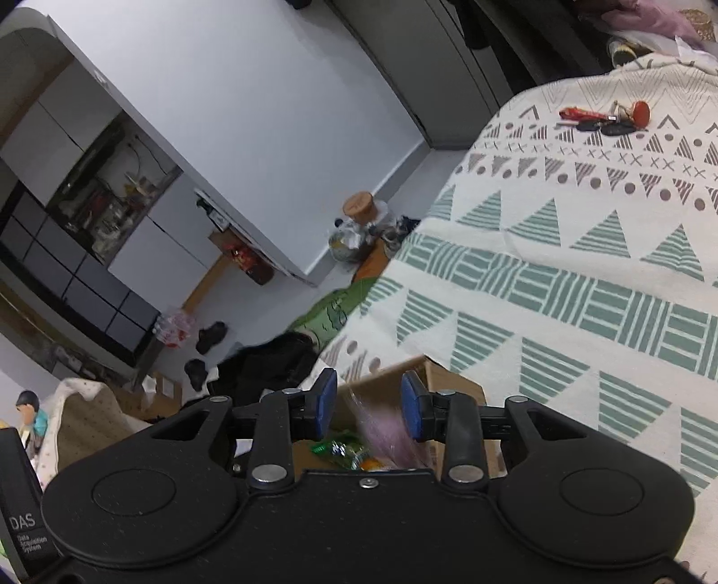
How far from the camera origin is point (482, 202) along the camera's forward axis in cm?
42.3

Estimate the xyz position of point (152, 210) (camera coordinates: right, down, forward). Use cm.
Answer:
(-148.9, -59.3, 191.7)

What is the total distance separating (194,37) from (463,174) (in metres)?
1.16

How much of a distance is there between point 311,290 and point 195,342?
0.99 meters

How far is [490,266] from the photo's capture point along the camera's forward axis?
36.1 centimetres

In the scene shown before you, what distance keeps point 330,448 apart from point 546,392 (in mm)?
195

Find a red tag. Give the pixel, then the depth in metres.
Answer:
(580, 114), 0.381 metres

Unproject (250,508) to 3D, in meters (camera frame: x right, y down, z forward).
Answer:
(-0.020, 0.036, 0.046)

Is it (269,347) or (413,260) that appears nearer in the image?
(413,260)

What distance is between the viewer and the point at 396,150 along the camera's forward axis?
1.49m

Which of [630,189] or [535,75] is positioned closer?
[630,189]

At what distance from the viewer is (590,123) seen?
1.200ft

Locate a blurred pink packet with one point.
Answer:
(386, 431)

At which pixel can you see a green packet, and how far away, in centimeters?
(341, 449), 27.5 centimeters

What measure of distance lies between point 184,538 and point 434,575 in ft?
0.12

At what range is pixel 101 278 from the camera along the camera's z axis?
2.18 meters

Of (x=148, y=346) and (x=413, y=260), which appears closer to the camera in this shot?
(x=413, y=260)

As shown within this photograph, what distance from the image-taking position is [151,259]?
78.95 inches

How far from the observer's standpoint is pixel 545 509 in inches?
1.67

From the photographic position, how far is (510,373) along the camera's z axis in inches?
10.89
